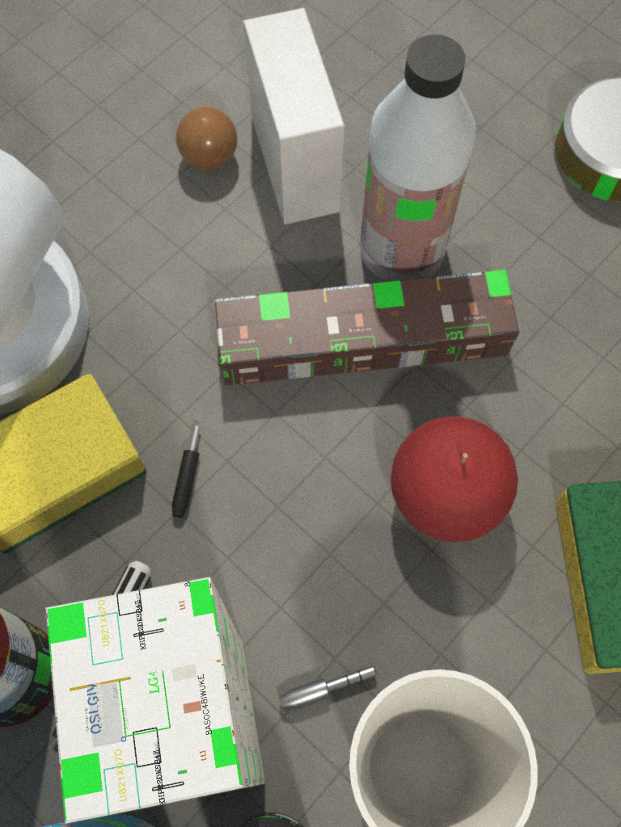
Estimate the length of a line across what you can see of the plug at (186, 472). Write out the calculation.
True size ≈ 6.0 cm
Edges: (177, 517), (197, 425)
Size in pixels = sqrt((197 - 177)^2 + (517 - 425)^2) = 94 px
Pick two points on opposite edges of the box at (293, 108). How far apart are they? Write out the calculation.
True size ≈ 13.3 cm
Edges: (266, 15), (325, 214)
Size in pixels = sqrt((325 - 266)^2 + (214 - 15)^2) = 208 px
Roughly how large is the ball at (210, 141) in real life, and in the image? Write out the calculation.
True size ≈ 4.2 cm
Edges: (184, 116), (229, 160)
Size in pixels = sqrt((229 - 184)^2 + (160 - 116)^2) = 63 px
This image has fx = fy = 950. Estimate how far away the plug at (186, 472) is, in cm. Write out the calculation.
Depth = focal length * true size / size in pixels = 950 * 6.0 / 94 = 60.6 cm
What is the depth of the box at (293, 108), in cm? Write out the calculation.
Depth = focal length * true size / size in pixels = 950 * 13.3 / 208 = 60.7 cm
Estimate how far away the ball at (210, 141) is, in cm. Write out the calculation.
Depth = focal length * true size / size in pixels = 950 * 4.2 / 63 = 63.3 cm
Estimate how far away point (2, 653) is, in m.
0.45
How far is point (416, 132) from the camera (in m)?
0.51
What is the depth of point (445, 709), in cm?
50.7
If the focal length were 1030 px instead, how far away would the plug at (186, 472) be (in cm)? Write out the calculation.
Depth = focal length * true size / size in pixels = 1030 * 6.0 / 94 = 65.7 cm
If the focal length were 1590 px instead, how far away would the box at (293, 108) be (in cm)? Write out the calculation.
Depth = focal length * true size / size in pixels = 1590 * 13.3 / 208 = 101.7 cm
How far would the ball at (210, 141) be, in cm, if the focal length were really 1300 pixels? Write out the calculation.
Depth = focal length * true size / size in pixels = 1300 * 4.2 / 63 = 86.7 cm
